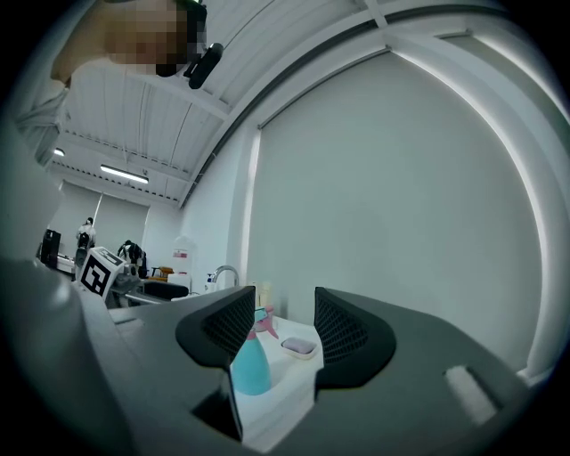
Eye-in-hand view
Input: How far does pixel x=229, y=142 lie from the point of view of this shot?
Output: Around 161.5 cm.
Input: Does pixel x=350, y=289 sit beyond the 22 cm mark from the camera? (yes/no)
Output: Yes.
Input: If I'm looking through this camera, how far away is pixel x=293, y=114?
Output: Estimated at 103.3 cm.
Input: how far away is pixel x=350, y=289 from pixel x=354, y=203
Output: Roughly 34.7 cm in a straight line.
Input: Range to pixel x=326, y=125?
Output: It's roughly 73.7 cm from the lens.
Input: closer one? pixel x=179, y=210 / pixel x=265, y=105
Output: That would be pixel x=265, y=105.
